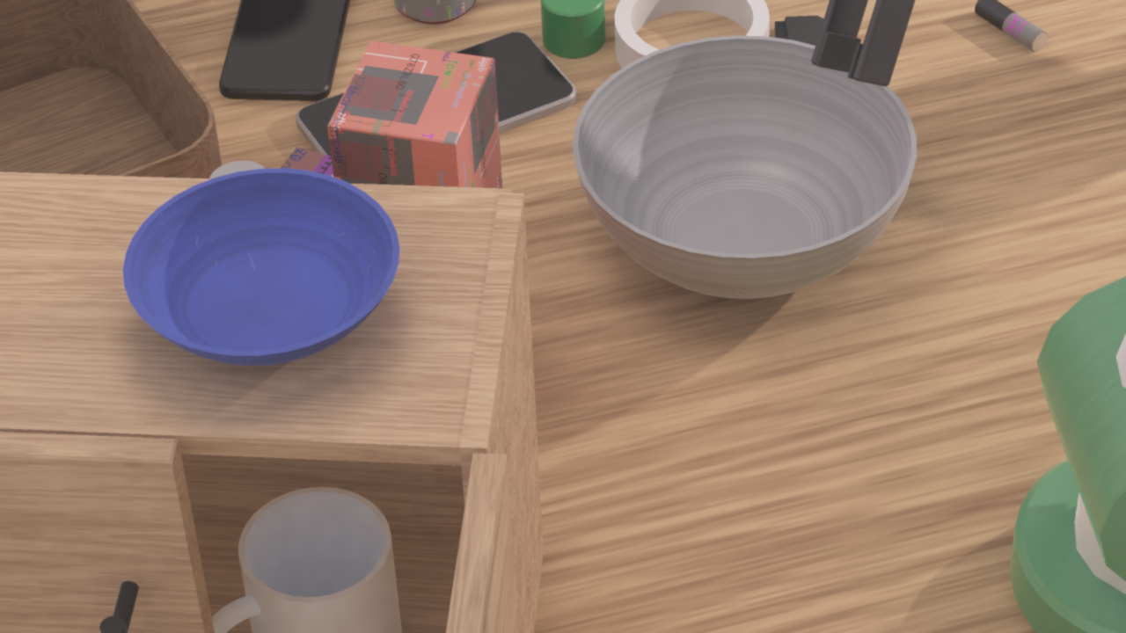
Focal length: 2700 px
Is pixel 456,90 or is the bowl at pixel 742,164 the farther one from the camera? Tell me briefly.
The bowl at pixel 742,164.
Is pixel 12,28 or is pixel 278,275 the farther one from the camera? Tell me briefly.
Pixel 12,28.
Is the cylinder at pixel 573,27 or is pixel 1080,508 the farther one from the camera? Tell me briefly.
The cylinder at pixel 573,27.
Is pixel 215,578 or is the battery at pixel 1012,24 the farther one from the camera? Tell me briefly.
The battery at pixel 1012,24.
